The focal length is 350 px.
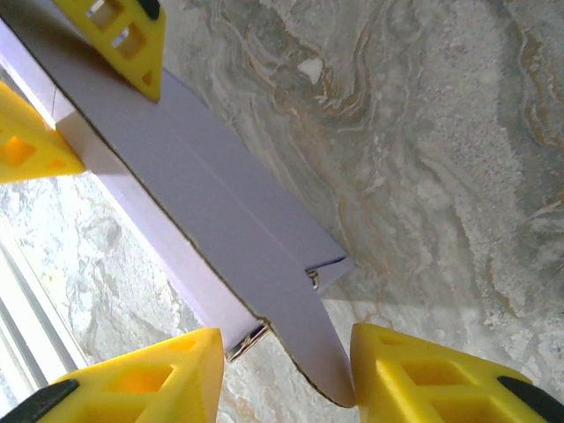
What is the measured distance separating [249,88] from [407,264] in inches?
7.20

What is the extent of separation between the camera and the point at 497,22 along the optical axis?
24.4 centimetres

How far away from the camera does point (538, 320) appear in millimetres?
214

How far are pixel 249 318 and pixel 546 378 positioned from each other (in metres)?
0.210

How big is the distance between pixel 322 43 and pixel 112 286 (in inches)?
10.27

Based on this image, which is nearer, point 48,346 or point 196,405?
point 196,405

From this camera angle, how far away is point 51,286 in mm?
296

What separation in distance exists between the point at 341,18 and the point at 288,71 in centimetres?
5.9

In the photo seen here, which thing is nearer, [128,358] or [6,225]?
[128,358]

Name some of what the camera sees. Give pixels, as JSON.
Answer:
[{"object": "box", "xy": [203, 202]}]

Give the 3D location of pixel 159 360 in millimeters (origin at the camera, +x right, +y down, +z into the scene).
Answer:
(-26, 31, 72)

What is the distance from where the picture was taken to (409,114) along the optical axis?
0.249 m

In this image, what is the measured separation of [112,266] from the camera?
28.6cm

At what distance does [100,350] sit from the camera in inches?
10.92

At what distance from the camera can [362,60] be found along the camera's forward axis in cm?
26.3

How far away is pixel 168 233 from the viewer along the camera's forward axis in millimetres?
112

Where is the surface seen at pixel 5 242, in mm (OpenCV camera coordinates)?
(-256, 28, 314)

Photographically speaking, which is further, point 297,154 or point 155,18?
point 297,154
